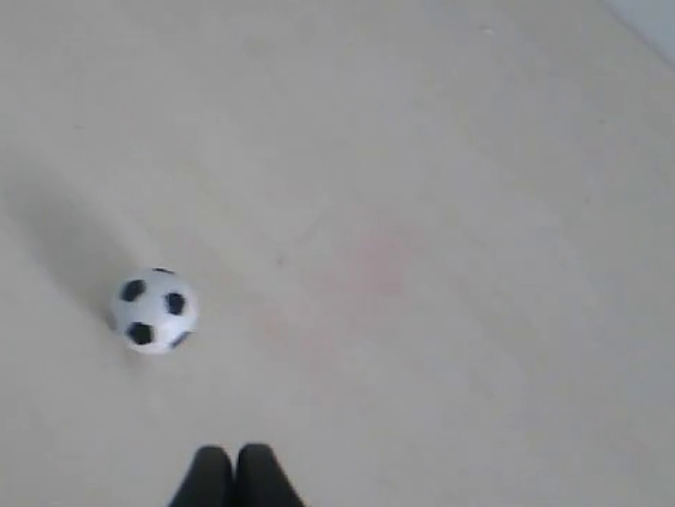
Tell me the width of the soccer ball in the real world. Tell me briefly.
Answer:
3.3 cm, roughly.
